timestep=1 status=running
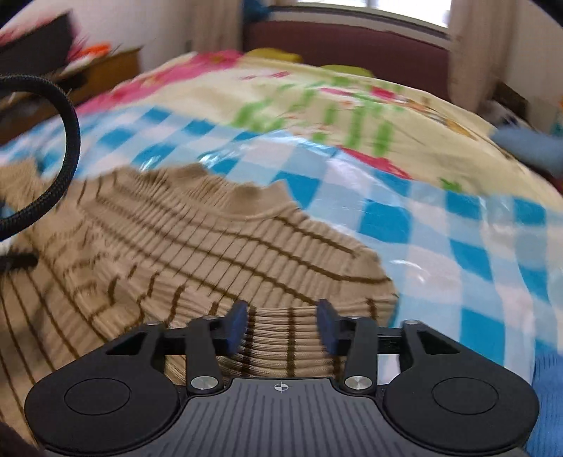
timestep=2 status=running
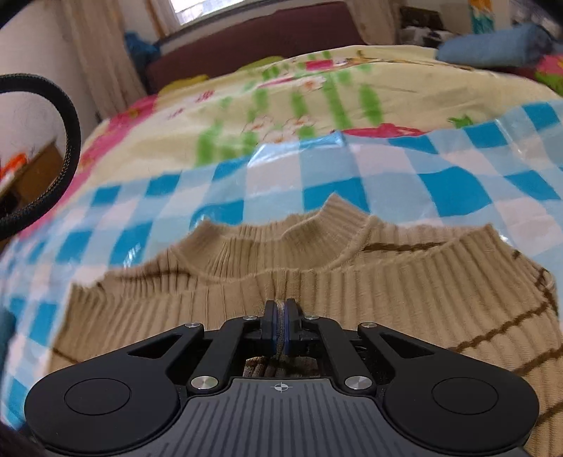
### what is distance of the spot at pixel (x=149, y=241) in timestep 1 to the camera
219 millimeters

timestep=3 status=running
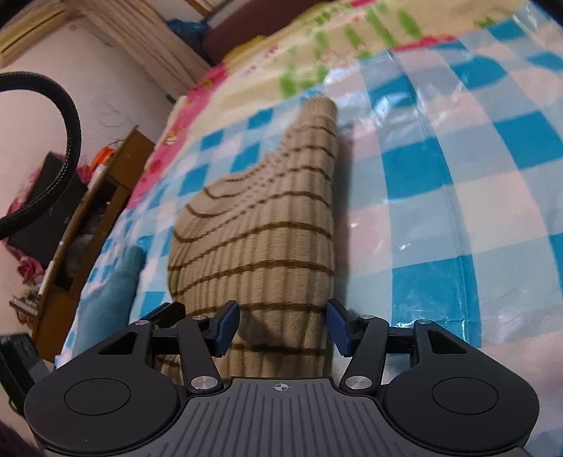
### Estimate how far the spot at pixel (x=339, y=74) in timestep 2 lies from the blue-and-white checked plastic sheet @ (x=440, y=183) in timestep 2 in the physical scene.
258 millimeters

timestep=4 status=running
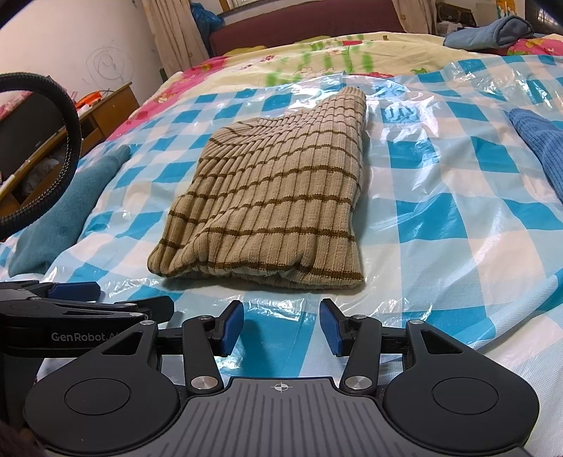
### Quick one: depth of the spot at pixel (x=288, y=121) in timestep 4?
298 millimeters

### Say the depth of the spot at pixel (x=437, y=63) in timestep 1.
1192 millimeters

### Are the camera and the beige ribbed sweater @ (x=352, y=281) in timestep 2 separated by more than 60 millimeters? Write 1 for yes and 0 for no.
1

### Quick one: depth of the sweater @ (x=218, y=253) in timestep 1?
213 millimeters

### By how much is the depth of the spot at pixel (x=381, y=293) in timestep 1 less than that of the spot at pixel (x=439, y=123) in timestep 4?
88 millimeters

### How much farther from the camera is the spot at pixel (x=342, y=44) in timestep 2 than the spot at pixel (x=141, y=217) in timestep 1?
1075 millimeters

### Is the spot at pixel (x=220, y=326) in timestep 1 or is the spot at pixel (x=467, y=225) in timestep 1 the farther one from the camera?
the spot at pixel (x=467, y=225) in timestep 1

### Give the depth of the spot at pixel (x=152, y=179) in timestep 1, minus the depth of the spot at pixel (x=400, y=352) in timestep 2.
208 millimeters

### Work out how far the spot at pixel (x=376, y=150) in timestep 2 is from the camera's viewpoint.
241 millimeters

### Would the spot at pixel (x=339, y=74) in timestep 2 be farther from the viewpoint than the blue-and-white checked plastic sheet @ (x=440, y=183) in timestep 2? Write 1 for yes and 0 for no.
1

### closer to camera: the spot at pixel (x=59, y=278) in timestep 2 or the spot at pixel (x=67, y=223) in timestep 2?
the spot at pixel (x=59, y=278) in timestep 2

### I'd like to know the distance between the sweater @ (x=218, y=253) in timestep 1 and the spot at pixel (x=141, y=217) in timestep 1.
103 millimeters

